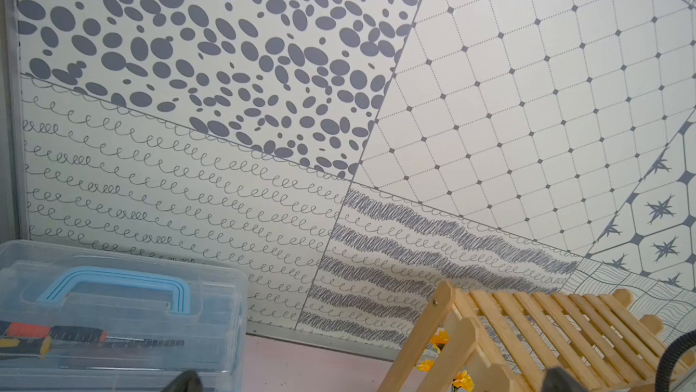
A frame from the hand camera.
> you're the gripper. is the toolbox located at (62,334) less than 0.7 meters from your fingertips? (yes/no)
Yes.
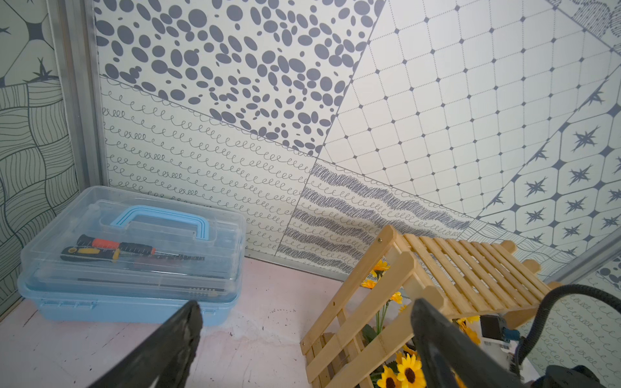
> you're the gripper. is the screwdriver located at (134,248) less than 0.51 meters from your fingertips? (yes/no)
Yes.
